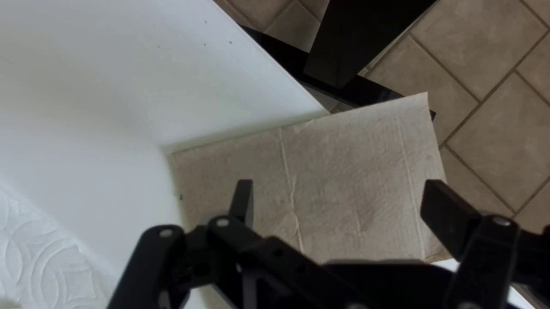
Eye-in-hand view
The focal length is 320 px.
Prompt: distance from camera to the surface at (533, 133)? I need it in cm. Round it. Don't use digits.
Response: Ninety-two centimetres

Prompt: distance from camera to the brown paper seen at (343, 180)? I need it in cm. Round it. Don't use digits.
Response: Twenty centimetres

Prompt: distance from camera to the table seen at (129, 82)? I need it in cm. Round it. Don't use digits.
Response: Nineteen centimetres

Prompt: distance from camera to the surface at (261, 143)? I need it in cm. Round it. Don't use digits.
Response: Twenty centimetres

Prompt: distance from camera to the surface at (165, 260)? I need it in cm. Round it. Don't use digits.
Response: Nine centimetres

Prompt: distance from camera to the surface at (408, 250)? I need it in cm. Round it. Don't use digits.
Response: Twenty centimetres

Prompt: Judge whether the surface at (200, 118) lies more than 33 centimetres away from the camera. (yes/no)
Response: No

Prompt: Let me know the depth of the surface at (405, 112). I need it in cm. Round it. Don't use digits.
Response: Twenty centimetres

